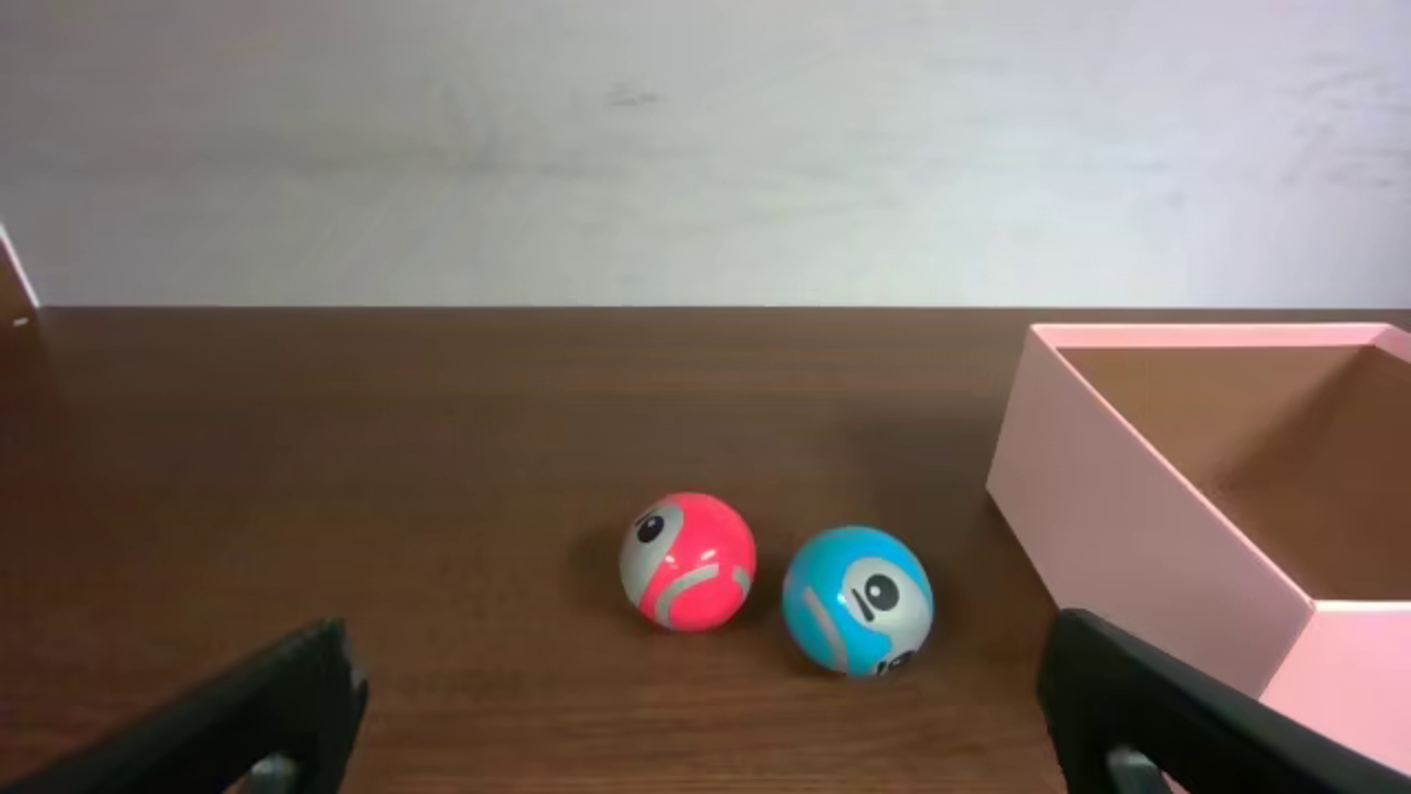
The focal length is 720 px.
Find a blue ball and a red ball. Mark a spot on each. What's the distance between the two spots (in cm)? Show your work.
Blue ball: at (858, 601), depth ~ 26.6 cm
Red ball: at (686, 561), depth ~ 28.2 cm
Gap across the image ~ 6.5 cm
Depth gap = 28.2 - 26.6 = 1.6 cm
Distance = sqrt(gap across the image**2 + depth gap**2) = sqrt(6.5**2 + 1.6**2) = 6.7 cm
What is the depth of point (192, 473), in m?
0.40
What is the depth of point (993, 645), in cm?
30.8
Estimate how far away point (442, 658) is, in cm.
29.6
